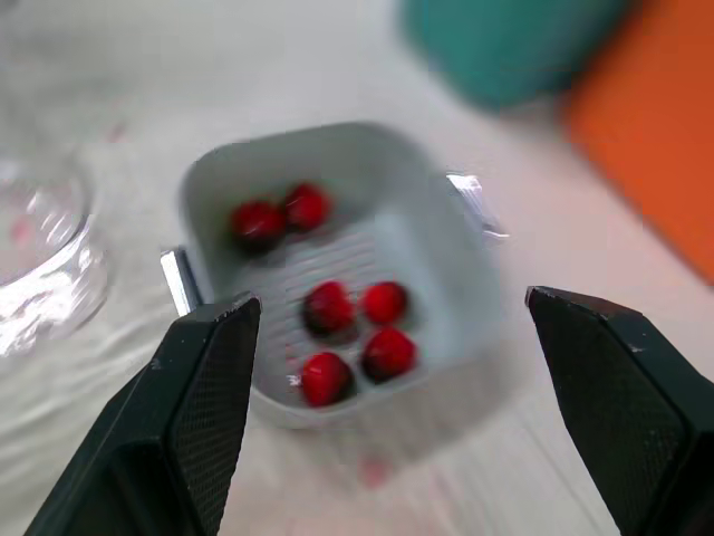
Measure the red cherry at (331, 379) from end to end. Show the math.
Actual size ≈ 2.5 cm
Edge pixels: (301, 379), (353, 379)
Apparent size = 353 − 301 = 52 px
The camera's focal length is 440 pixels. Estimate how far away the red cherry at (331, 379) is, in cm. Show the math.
Depth = focal length × actual size ÷ apparent size = 440 × 2.5 ÷ 52 = 21.2 cm
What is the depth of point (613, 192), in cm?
33.7
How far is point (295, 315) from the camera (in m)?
0.232
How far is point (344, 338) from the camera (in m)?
0.233
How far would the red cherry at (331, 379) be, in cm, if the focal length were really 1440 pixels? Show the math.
Depth = focal length × actual size ÷ apparent size = 1440 × 2.5 ÷ 52 = 69.2 cm
